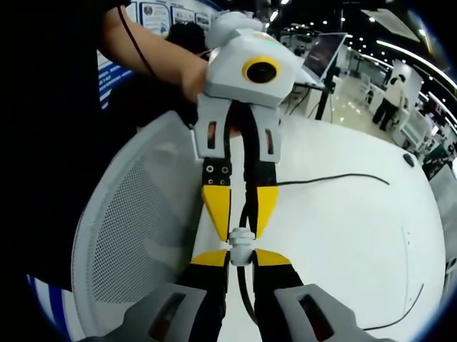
In this image, is the gland at [241, 248] narrower than 0.04 metres? Answer: yes
What is the distance between the camera and the gland at [241, 248]? Answer: Roughly 0.111 metres from the viewpoint.
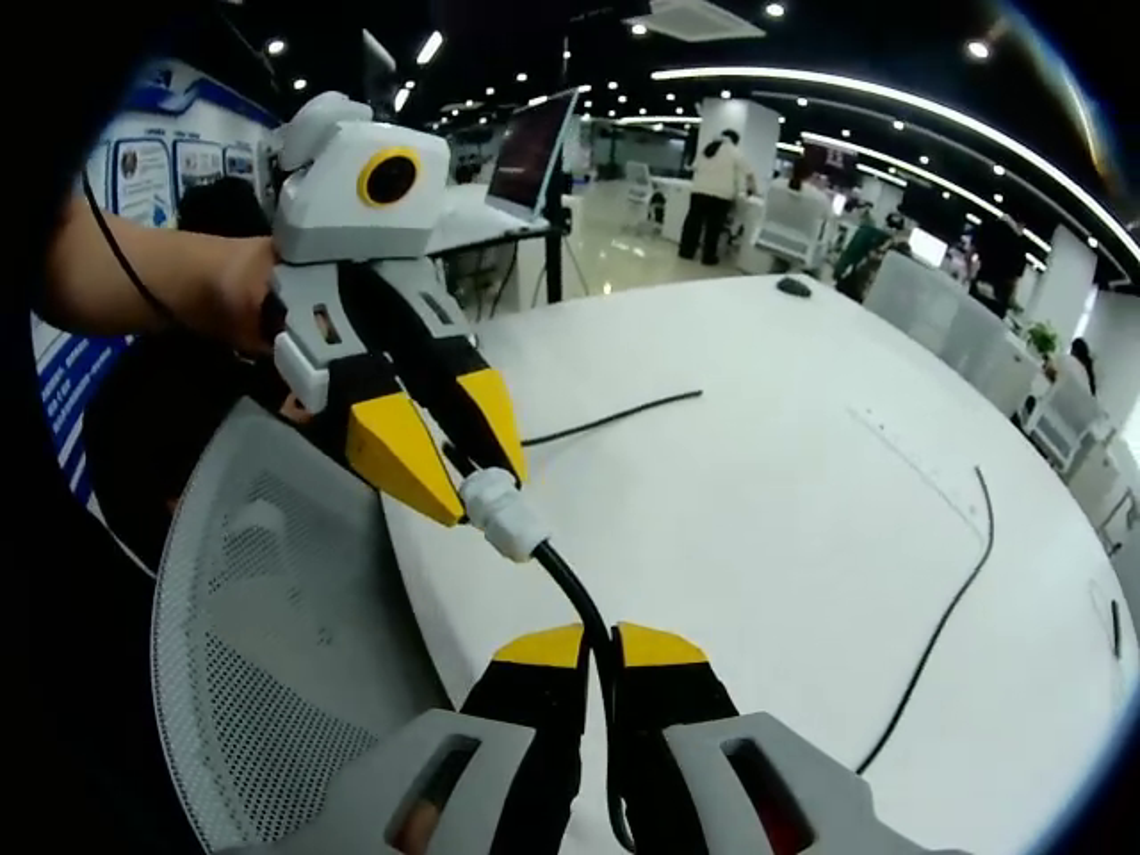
What is the distance between the camera and the gland at [501, 510]? Answer: Roughly 0.111 metres from the viewpoint.
